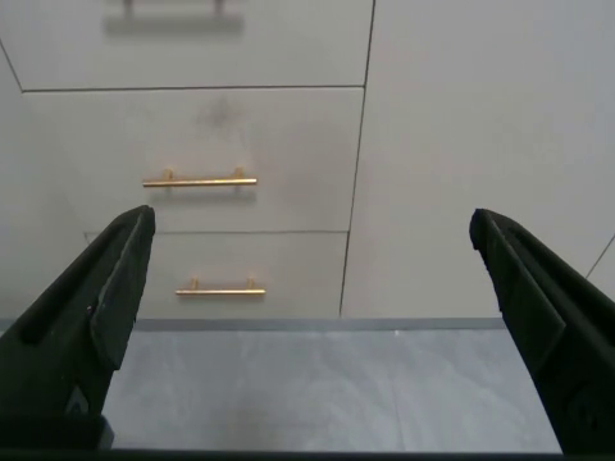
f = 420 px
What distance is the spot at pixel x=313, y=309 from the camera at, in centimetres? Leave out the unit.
64.8
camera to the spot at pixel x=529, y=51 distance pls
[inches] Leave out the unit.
15.7
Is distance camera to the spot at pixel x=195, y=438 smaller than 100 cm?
Yes
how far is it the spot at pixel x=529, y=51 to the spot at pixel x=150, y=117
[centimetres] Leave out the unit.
37.9
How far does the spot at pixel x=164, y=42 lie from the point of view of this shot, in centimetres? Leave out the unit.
38.2
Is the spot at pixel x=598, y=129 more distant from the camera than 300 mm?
Yes
